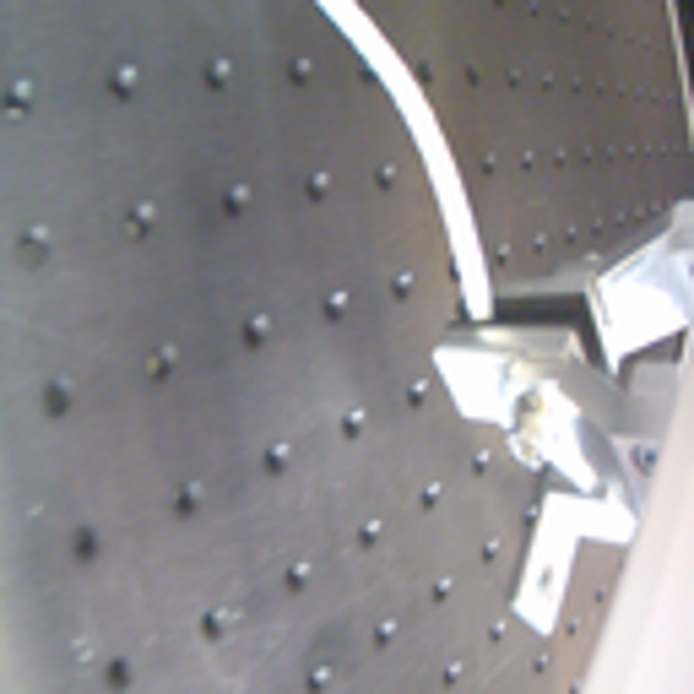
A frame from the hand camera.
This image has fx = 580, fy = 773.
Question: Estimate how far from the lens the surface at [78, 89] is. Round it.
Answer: I'd estimate 12 cm.

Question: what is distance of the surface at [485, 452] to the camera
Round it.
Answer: It's roughly 19 cm from the lens.

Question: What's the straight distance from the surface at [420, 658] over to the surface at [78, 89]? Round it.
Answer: It's about 16 cm.

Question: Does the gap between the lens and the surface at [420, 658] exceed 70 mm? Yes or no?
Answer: yes

